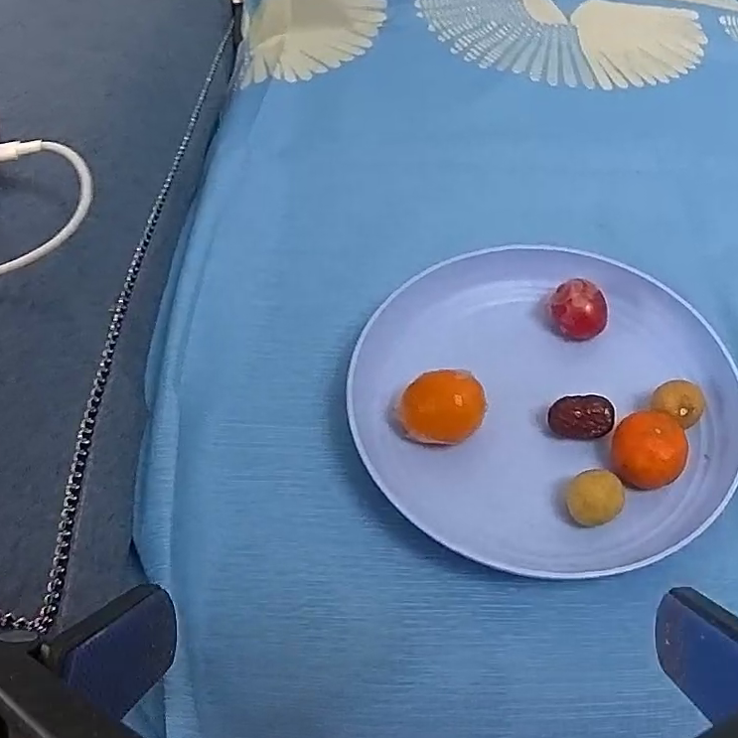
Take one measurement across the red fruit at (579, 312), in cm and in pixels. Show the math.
Actual size ≈ 3.3 cm
Opposite edges: (568, 280), (588, 339)
Apparent size = sqrt((588 - 568)^2 + (339 - 280)^2) = 62 px
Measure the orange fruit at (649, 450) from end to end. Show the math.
Actual size ≈ 3.6 cm
Opposite edges: (649, 410), (649, 489)
Apparent size = 489 - 410 = 79 px
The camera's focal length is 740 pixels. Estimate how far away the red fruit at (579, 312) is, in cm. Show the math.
Distance = focal length * actual size / apparent size = 740 * 3.3 / 62 = 39.4 cm
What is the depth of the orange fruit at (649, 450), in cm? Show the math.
Distance = focal length * actual size / apparent size = 740 * 3.6 / 79 = 33.7 cm
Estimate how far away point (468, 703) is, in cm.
28.5
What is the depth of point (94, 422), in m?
0.31
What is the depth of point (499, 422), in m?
0.36
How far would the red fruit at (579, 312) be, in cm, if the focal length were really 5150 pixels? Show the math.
Distance = focal length * actual size / apparent size = 5150 * 3.3 / 62 = 274.1 cm
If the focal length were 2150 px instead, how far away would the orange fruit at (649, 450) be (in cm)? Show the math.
Distance = focal length * actual size / apparent size = 2150 * 3.6 / 79 = 98.0 cm
